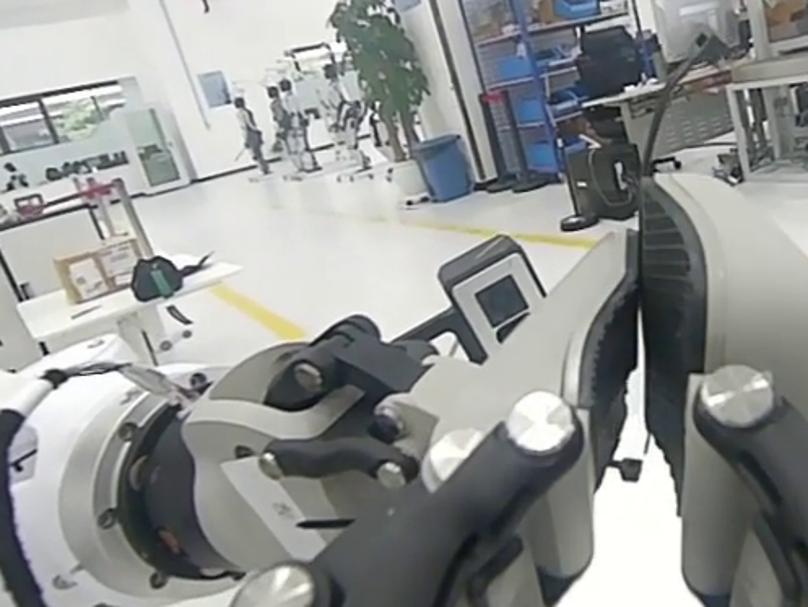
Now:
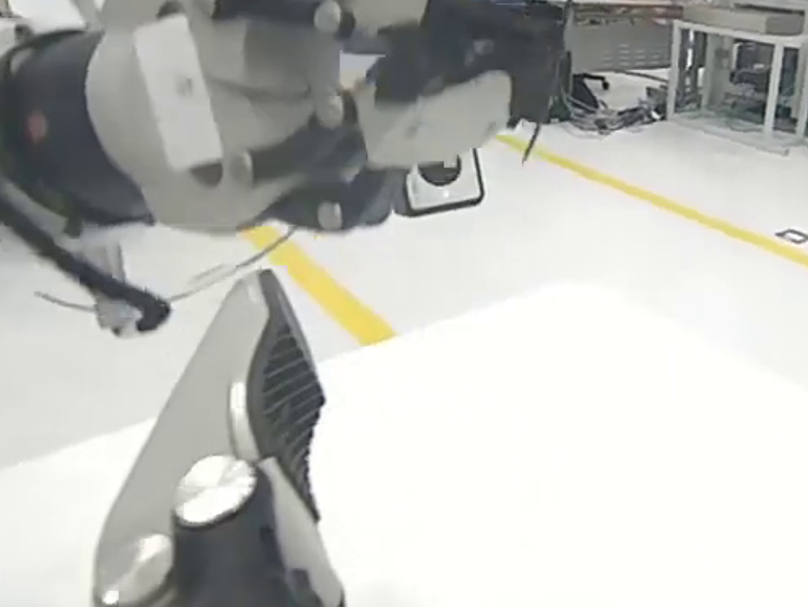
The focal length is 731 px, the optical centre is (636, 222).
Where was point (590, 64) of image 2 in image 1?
[658, 149]
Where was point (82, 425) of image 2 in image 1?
out of view
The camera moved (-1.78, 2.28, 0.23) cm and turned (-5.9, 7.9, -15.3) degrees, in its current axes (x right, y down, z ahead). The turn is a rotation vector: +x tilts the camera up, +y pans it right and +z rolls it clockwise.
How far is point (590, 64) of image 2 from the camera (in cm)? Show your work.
Match in image 1: (658, 149)
Lens distortion: small
Corrected for the turn = (658, 149) rotated by (5.9, -7.9, 15.3) degrees = (587, 67)
Parallax in x = 587 - 590 = -3 px, too small to triangulate
Depth by eye ~ 443.3 cm
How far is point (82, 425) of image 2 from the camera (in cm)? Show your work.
Match in image 1: out of view, so can't triangulate
Depth by eye ~ 155.5 cm
